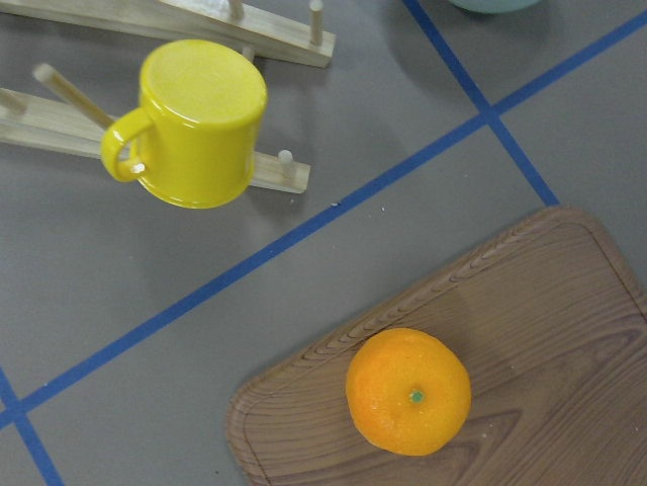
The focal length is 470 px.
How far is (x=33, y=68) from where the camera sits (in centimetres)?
32.7

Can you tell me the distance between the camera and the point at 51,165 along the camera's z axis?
0.321 meters

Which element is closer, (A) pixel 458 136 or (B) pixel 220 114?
(B) pixel 220 114

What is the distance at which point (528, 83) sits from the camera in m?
0.335

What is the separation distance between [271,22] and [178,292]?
189 millimetres

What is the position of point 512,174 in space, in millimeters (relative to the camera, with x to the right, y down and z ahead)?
(132, -49, 328)

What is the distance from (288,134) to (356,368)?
16.6cm

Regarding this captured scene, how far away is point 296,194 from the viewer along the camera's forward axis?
0.323m

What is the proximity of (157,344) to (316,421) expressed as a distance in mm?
116

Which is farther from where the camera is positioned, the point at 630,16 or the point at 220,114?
the point at 630,16

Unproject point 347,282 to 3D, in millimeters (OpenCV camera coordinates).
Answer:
(16, 26, 318)

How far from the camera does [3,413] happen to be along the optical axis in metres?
0.304

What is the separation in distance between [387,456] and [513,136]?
0.761 ft

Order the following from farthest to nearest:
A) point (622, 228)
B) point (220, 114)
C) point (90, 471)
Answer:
1. point (622, 228)
2. point (90, 471)
3. point (220, 114)

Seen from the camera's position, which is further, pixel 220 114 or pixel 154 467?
pixel 154 467

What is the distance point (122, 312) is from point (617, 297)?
32.8 cm

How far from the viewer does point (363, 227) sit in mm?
322

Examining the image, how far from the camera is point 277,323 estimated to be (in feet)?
1.031

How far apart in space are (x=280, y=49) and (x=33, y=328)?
25.0 centimetres

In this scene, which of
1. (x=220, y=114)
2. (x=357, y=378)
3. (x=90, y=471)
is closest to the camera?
(x=220, y=114)

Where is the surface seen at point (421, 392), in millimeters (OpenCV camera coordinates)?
(51, 77, 246)

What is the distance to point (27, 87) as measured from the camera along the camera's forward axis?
0.325 m

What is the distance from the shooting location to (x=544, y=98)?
0.334m
